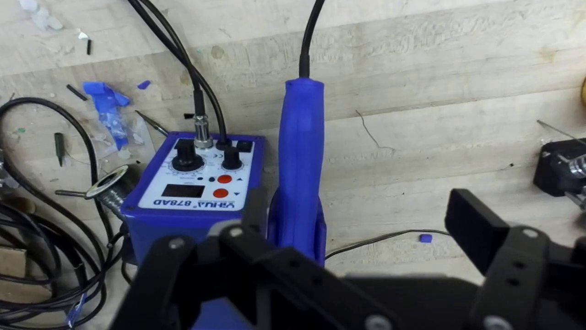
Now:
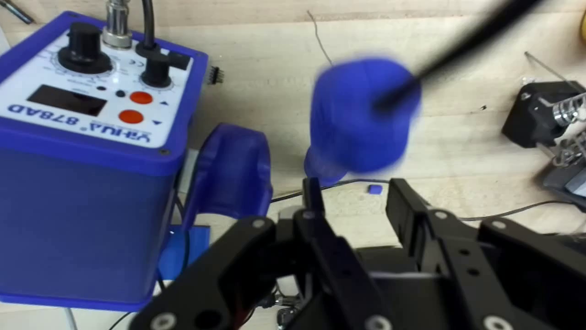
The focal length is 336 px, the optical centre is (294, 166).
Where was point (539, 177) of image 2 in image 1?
[580, 220]
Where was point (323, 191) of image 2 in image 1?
[379, 242]
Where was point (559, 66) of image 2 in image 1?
[571, 128]
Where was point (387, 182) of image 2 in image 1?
[436, 231]
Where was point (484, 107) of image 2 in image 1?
[512, 164]
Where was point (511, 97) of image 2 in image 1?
[535, 155]
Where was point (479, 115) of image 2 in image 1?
[508, 171]
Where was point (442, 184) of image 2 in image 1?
hidden
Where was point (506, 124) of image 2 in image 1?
[536, 176]
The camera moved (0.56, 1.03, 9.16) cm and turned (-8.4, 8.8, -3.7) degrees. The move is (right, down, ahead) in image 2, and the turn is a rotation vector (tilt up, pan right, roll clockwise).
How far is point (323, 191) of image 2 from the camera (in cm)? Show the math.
Match in image 1: (379, 242)
Lens distortion: small
Corrected for the turn = (379, 242) rotated by (8.4, -8.8, 3.7) degrees = (321, 194)
Parallax in y = 194 − 191 = 3 px, too small to triangulate
Depth by eye ≈ 38.0 cm
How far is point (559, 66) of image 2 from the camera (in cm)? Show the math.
Match in image 1: (571, 128)
Lens distortion: small
Corrected for the turn = (571, 128) rotated by (8.4, -8.8, 3.7) degrees = (502, 99)
Parallax in x = 502 − 559 = -57 px
Pixels from centre = 502 − 294 = 208 px
Depth = (focal length × move right − pixels from centre × move ahead) ÷ parallax = (336 × 0.56 − 208 × 9.16) ÷ (-57) = (188.16 − 1905.28) ÷ (-57) = -1717.12 ÷ (-57) = 30.1 cm
